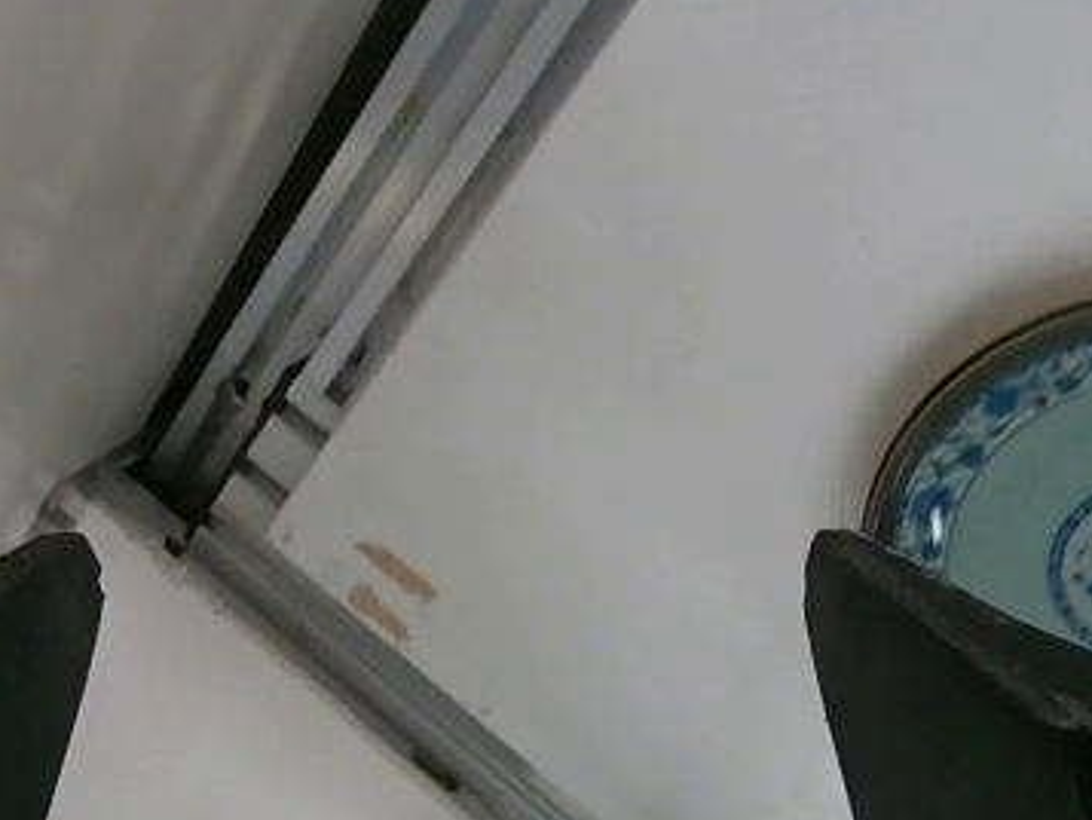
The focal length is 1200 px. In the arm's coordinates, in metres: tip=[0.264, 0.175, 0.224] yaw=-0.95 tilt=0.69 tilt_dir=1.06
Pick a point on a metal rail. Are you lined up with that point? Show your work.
Metal rail: at (420, 255)
Going straight down, the gripper lands at: (713, 291)
Offset right in the image ≈ -0.095 m
Offset up in the image ≈ 0.005 m
Image right, in the arm's axes = (cos(yaw), sin(yaw)) = (cos(-0.95), sin(-0.95)) = (0.582, -0.813)
Image up, in the arm's axes = (-sin(yaw), cos(yaw)) = (0.813, 0.582)
Move = offset right * image right + offset up * image up = -0.095 * (0.582, -0.813) + 0.005 * (0.813, 0.582) = (-0.051, 0.080) m
Goal = tip + move = (0.264, 0.175) + (-0.051, 0.080) = (0.213, 0.255) m
Length of the move = sqrt((-0.051)^2 + 0.080^2) = 0.095 m
Lined up (within 0.02 m)? 0.095 >= 0.02, so no
